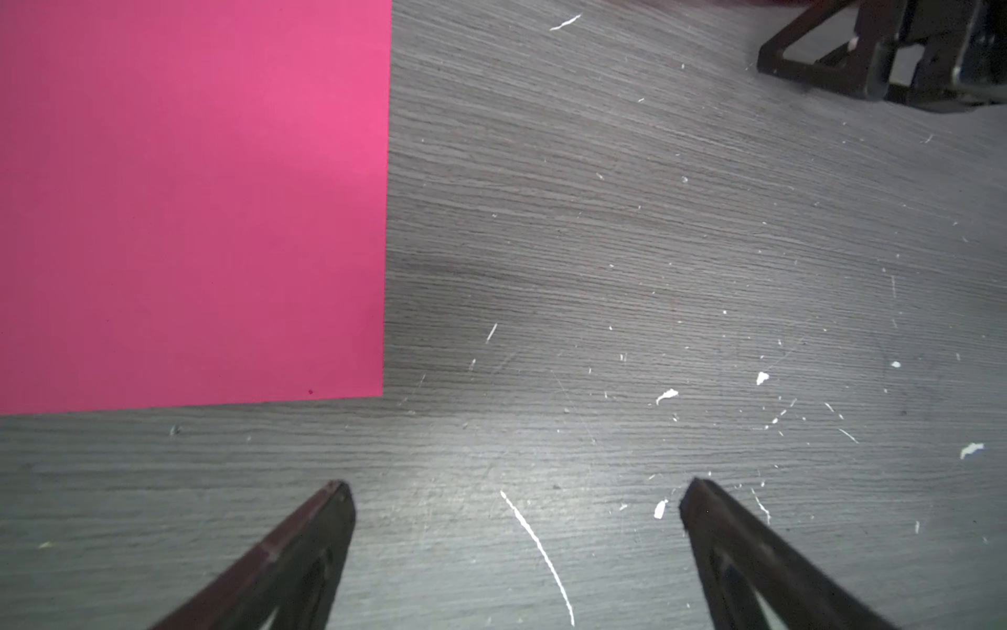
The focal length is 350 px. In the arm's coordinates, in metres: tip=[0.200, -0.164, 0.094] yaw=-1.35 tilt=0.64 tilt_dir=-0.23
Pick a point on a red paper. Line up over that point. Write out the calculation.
Red paper: pixel (194, 121)
Going straight down, the gripper lands at: (460, 431)
Gap right in the image ~ -0.115 m
Gap up in the image ~ 0.128 m
Image right, in the arm's axes = (cos(yaw), sin(yaw)) = (cos(-1.35), sin(-1.35)) = (0.219, -0.976)
Image up, in the arm's axes = (-sin(yaw), cos(yaw)) = (0.976, 0.219)
Move = gap right * image right + gap up * image up = -0.115 * (0.219, -0.976) + 0.128 * (0.976, 0.219) = (0.100, 0.140) m
New position = tip + move = (0.200, -0.164) + (0.100, 0.140) = (0.300, -0.024) m
Distance to move = sqrt(0.100**2 + 0.140**2) = 0.172 m
Lined up before the move (within 0.02 m)? 0.172 >= 0.02, so no
